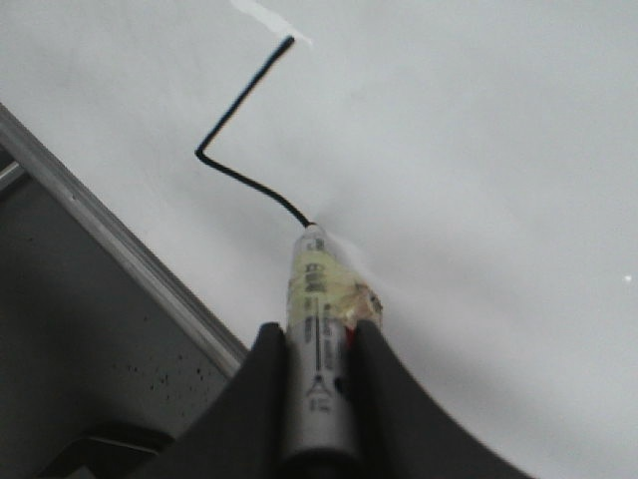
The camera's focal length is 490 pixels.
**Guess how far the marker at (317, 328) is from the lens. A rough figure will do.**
11 cm

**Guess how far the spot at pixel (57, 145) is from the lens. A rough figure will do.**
27 cm

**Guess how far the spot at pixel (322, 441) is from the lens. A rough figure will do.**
8 cm

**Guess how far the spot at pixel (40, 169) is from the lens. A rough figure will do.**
28 cm

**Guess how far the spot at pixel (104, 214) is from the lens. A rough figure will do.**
26 cm

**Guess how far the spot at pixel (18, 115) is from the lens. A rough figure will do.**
28 cm

